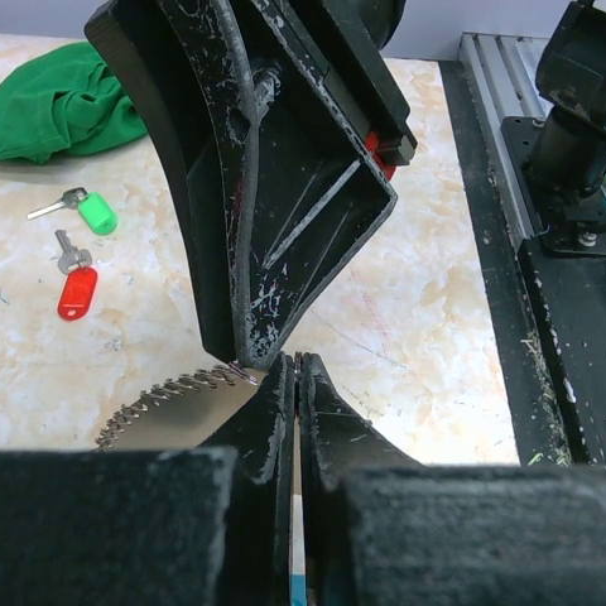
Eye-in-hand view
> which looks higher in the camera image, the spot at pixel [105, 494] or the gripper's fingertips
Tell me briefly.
In the camera image, the gripper's fingertips appear higher than the spot at pixel [105, 494].
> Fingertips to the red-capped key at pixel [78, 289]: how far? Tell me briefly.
Approximately 272 millimeters.
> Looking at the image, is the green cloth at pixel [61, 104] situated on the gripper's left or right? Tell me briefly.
Confirmed: left.
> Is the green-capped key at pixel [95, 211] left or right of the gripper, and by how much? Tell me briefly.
172 millimeters to the left or so.
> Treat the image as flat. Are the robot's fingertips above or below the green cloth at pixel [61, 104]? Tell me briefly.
In the image, the robot's fingertips are below the green cloth at pixel [61, 104].
